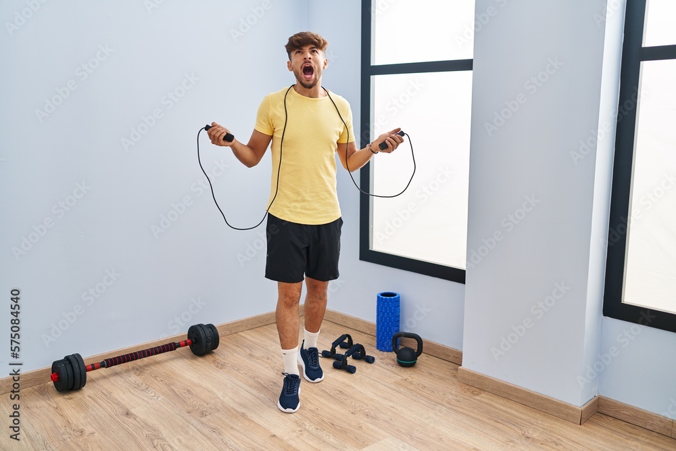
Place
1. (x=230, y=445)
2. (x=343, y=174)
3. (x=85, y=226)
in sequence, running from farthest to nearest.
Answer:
(x=343, y=174) > (x=85, y=226) > (x=230, y=445)

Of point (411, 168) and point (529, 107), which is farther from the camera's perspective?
point (411, 168)

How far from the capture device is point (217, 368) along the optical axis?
108 inches

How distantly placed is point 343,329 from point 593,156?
1738 mm

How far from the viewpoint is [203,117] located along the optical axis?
3.00 m

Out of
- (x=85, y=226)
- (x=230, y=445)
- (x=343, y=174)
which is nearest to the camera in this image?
(x=230, y=445)

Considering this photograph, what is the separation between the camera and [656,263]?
86.5 inches

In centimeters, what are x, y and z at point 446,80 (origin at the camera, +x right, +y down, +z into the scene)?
(53, -71, 283)

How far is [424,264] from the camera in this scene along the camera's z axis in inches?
116

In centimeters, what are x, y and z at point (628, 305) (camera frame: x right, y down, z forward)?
(113, 31, 224)

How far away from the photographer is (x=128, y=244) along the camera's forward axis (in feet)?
9.13

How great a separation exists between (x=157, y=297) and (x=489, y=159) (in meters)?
1.75

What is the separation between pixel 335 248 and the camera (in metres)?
2.44

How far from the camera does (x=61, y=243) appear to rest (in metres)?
2.56

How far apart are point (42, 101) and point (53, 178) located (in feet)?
1.09

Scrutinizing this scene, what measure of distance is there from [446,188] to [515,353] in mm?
890

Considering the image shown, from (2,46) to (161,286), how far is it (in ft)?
4.20

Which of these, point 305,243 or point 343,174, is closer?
point 305,243

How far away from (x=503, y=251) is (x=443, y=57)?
103 cm

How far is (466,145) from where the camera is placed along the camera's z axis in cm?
281

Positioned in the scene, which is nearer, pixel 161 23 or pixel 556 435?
pixel 556 435

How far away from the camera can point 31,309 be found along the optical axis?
8.21 ft

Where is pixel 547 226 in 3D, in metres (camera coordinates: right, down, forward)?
(0.84, 0.01, 2.30)
